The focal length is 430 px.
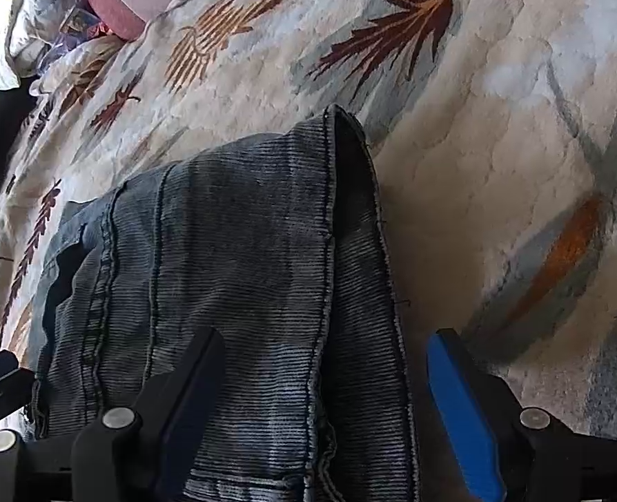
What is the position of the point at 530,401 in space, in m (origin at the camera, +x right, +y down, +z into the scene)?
(0.064, 0.045, 0.106)

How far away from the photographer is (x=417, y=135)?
17.4cm

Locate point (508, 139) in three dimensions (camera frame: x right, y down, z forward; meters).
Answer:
(0.076, -0.042, 0.145)

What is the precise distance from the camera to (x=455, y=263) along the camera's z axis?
0.461 feet

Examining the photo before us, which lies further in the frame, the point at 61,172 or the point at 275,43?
the point at 61,172

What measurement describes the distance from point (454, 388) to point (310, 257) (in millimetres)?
69

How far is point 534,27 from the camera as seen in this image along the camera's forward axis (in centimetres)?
15.4

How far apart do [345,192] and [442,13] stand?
130 millimetres

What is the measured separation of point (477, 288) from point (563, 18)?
0.134 metres

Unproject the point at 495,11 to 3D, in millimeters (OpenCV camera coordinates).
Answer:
(93, -119, 172)

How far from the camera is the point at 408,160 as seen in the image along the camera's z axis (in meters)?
0.172

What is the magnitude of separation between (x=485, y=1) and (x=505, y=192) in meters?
0.117

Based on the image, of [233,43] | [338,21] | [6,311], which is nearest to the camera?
[338,21]

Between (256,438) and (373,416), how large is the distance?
1.45 inches

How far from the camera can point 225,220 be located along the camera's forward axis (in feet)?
0.489

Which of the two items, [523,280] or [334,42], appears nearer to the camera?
[523,280]

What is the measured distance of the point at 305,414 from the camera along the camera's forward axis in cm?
11.7

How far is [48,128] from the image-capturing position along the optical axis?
1.915 ft

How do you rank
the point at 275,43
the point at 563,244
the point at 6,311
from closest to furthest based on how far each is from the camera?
the point at 563,244
the point at 275,43
the point at 6,311

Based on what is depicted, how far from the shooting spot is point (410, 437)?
0.358 ft

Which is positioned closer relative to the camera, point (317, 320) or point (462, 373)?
point (462, 373)

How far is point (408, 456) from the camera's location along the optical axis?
107 millimetres

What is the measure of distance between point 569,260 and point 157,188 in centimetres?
15.1
